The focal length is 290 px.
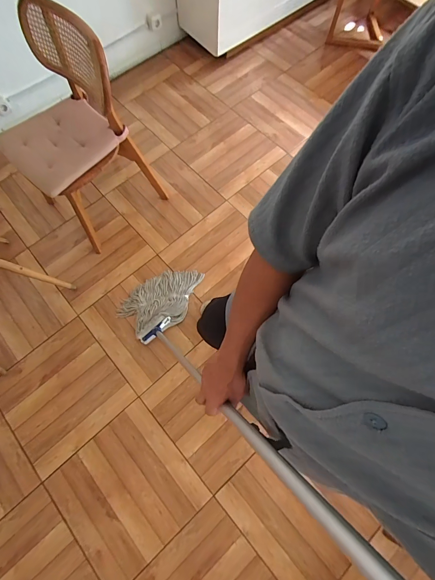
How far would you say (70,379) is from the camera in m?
1.296

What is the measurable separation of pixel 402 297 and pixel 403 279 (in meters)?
0.011

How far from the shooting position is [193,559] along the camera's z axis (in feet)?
3.632

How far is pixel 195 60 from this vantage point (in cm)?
190.5

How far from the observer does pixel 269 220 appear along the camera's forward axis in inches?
13.07

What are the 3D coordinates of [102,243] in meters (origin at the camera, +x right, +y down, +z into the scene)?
(-0.617, -0.250, 1.515)

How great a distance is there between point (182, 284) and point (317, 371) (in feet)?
3.953

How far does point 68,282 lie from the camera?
1.407 m

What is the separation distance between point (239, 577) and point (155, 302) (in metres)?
1.122

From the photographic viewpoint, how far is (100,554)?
1097 millimetres

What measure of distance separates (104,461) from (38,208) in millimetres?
1327

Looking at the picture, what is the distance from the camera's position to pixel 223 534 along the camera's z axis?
112.9cm

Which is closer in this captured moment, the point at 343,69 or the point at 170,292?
the point at 170,292

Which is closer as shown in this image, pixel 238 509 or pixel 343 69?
pixel 238 509

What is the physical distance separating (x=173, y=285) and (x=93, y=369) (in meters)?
0.539

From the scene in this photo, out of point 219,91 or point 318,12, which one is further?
point 318,12

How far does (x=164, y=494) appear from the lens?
45.83 inches

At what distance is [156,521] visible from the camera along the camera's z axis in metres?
1.144

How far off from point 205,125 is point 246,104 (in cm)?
30.5

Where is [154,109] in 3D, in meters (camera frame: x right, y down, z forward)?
(-0.400, -1.135, 1.791)

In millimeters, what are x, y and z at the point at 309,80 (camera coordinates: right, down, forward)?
(613, -1404, 1947)

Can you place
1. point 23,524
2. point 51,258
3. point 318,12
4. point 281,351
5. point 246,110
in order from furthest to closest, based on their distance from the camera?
point 318,12 → point 246,110 → point 51,258 → point 23,524 → point 281,351

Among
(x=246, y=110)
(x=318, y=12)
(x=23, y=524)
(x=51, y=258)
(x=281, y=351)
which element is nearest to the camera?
(x=281, y=351)
